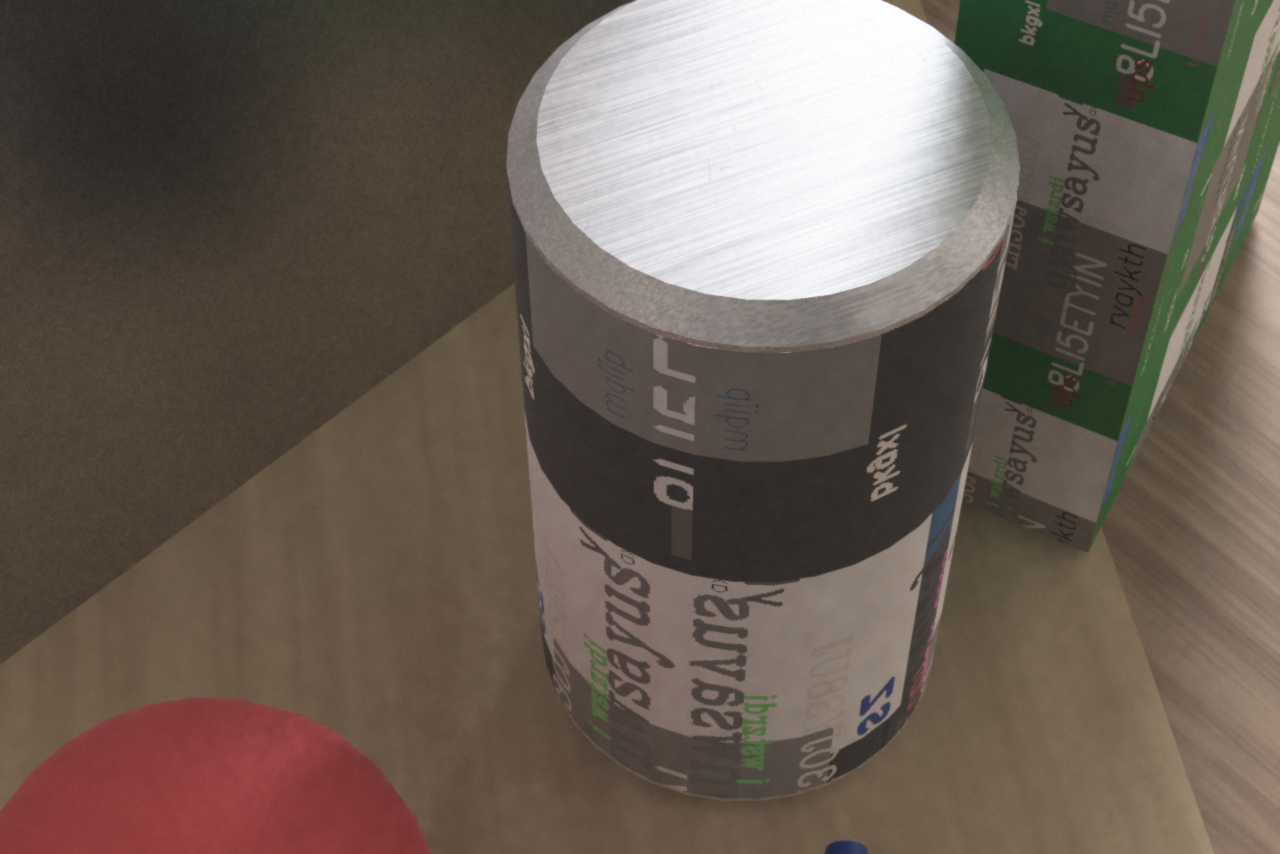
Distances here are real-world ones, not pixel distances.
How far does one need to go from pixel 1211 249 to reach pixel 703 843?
0.439 feet

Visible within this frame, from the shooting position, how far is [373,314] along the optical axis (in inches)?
15.95

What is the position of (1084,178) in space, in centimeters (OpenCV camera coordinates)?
(6.5, -3.6, 33.0)

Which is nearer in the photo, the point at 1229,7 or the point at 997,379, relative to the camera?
the point at 1229,7

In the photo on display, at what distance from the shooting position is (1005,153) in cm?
28.8

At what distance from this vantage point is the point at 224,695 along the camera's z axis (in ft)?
1.243

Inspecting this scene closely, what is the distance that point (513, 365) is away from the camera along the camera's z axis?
1.384 ft

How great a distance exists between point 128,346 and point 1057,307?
147 millimetres

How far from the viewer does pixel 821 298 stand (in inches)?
10.66

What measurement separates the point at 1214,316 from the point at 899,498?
146 mm

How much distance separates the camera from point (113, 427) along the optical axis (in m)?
0.368

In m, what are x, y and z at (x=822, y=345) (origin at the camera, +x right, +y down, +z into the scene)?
(0.022, -0.010, 0.272)

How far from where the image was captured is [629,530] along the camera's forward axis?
0.310m

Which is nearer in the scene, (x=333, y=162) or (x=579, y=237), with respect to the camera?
(x=579, y=237)

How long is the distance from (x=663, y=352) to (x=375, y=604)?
0.130 meters

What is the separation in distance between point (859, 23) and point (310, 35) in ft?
0.308

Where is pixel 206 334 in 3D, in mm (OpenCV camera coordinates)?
(-71, -15, 372)

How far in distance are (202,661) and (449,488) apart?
5.4 centimetres

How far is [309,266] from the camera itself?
15.06 inches

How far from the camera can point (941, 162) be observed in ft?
0.932

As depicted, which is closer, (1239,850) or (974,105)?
(974,105)
